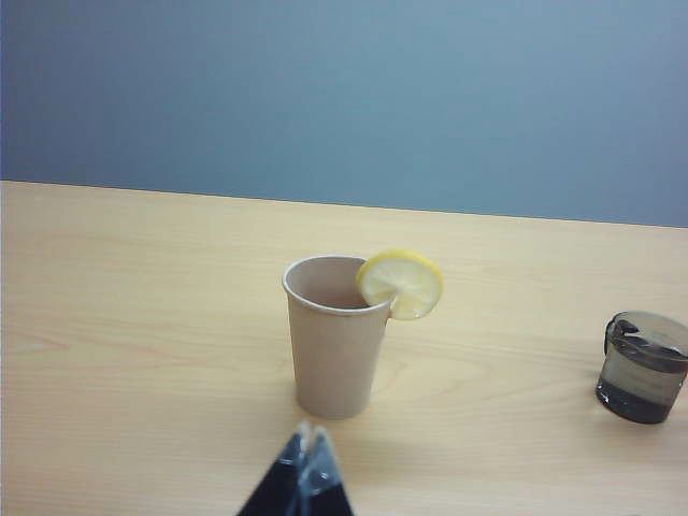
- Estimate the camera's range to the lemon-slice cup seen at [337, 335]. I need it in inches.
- 11.5 inches.
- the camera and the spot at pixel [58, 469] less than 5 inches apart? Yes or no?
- No.
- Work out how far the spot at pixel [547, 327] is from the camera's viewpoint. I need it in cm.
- 45.8 centimeters.
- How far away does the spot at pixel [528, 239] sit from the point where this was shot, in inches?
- 25.8 inches.
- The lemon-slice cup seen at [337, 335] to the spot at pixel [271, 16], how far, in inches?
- 19.5 inches.
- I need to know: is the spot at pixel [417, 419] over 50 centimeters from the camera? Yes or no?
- No.
